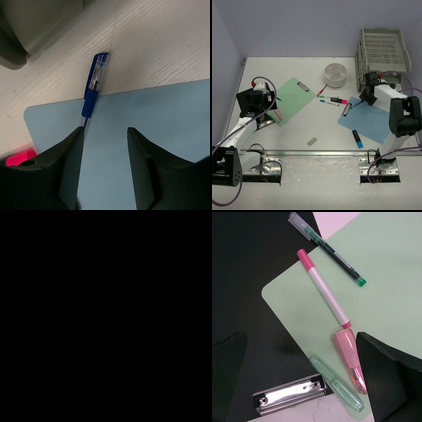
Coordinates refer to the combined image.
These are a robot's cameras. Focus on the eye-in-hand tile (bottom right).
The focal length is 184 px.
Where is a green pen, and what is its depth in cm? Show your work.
Position in the image: (328, 249)
Opposite edges: (289, 214), (362, 285)
Span in the image = √((362 - 289)² + (285 - 214)²) = 102 px
Real span ≈ 14.2 cm
Depth = focal length · real span / span in the image = 184 · 14.2 / 102 = 25.6 cm
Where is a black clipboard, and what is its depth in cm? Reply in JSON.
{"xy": [227, 284], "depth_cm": 26.1}
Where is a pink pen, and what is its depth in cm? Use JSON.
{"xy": [323, 289], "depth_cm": 24.5}
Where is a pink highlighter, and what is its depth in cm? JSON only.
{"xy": [350, 362], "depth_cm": 22.8}
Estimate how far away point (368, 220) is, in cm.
25.7
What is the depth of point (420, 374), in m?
0.064
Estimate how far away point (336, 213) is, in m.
0.262
